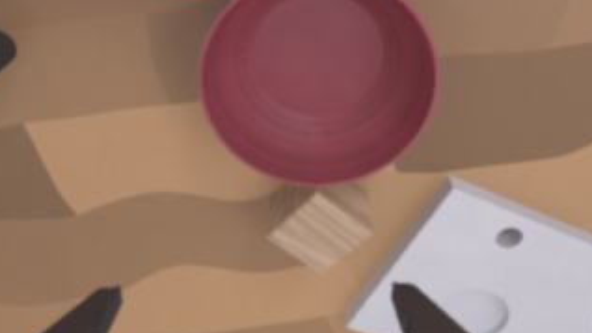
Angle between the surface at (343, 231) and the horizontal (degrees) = 1
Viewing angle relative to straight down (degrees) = 34
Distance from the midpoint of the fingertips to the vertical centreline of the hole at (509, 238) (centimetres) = 14.8
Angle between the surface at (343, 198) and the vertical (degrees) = 0
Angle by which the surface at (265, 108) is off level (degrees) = 47
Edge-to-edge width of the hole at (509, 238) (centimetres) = 1.5
